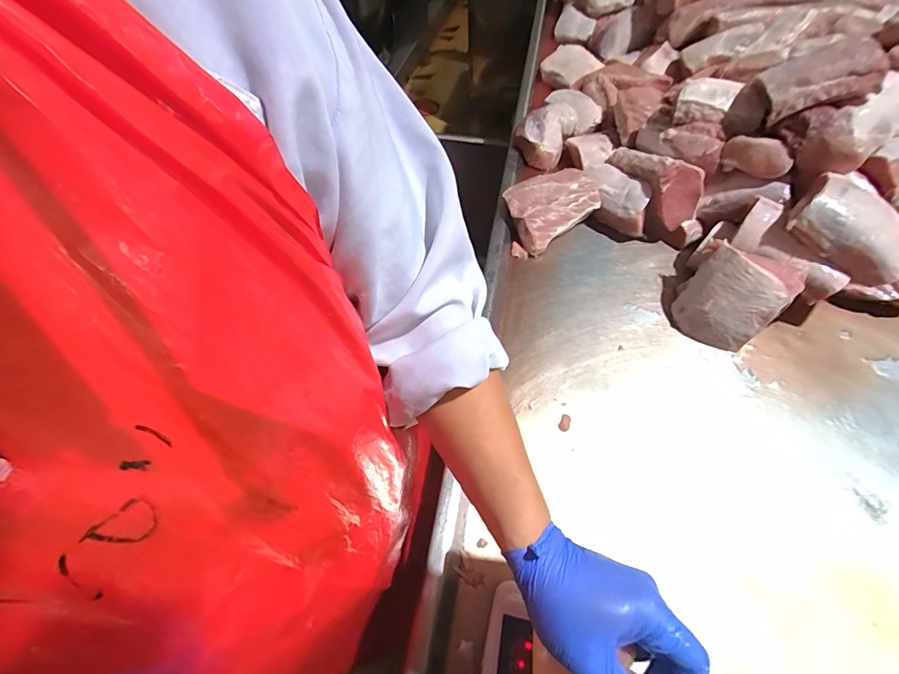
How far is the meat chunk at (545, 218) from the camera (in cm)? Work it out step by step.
Opposite edges: (519, 242), (595, 182)
Physical size ≈ 19.1 cm
Size in pixels = √((595 - 519)² + (242 - 182)²) = 97 px
Focal length ≈ 410 px
Distance from the camera = focal length · physical size / size in pixels = 410 · 19.1 / 97 = 80.7 cm
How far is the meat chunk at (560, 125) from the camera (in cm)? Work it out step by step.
Opposite edges: (524, 159), (589, 97)
Physical size ≈ 20.6 cm
Size in pixels = √((589 - 524)² + (159 - 97)²) = 90 px
Distance from the camera = focal length · physical size / size in pixels = 410 · 20.6 / 90 = 93.8 cm
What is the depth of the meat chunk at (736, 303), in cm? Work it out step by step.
Opposite edges: (769, 258), (695, 340)
Physical size ≈ 17.7 cm
Size in pixels = √((769 - 695)² + (340 - 258)²) = 110 px
Distance from the camera = focal length · physical size / size in pixels = 410 · 17.7 / 110 = 66.0 cm
